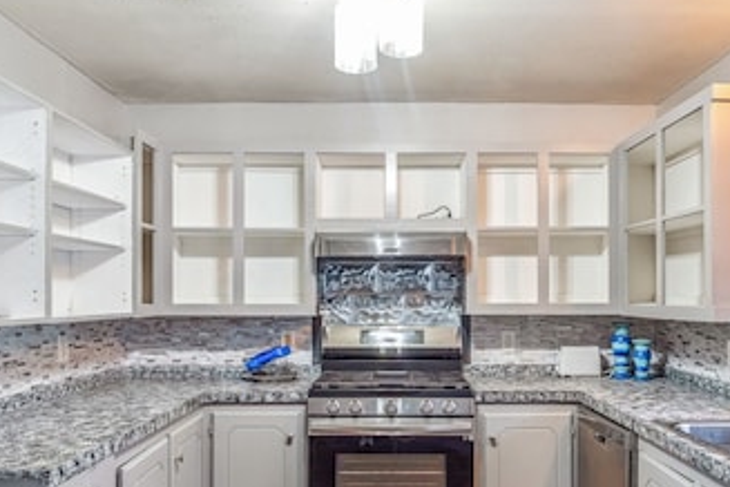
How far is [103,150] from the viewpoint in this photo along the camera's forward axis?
3.04m

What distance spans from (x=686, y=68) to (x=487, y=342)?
1.69 m

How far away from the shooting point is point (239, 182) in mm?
3523

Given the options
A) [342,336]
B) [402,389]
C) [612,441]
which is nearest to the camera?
[612,441]

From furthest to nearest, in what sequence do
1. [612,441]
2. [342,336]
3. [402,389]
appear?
[342,336] > [402,389] > [612,441]

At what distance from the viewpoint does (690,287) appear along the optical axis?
2596mm

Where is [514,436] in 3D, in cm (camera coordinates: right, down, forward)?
(69, 90, 295)

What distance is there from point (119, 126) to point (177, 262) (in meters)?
0.83

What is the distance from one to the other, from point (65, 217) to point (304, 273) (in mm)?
1165

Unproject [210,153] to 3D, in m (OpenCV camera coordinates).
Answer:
(-0.81, -0.46, 3.55)

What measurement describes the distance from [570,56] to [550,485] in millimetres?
1959

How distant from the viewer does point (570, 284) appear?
3634 mm

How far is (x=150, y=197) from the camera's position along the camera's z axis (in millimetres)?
3461

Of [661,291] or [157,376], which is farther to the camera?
[157,376]

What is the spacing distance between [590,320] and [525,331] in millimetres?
377

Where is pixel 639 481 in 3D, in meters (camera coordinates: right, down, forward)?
(0.98, 0.85, 2.25)

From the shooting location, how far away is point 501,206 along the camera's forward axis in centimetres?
369

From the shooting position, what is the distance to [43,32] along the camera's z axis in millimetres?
2818

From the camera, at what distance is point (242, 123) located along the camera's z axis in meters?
3.79

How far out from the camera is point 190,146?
3.54 metres

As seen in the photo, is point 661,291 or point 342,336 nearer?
point 661,291

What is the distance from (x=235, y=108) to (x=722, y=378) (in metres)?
2.84
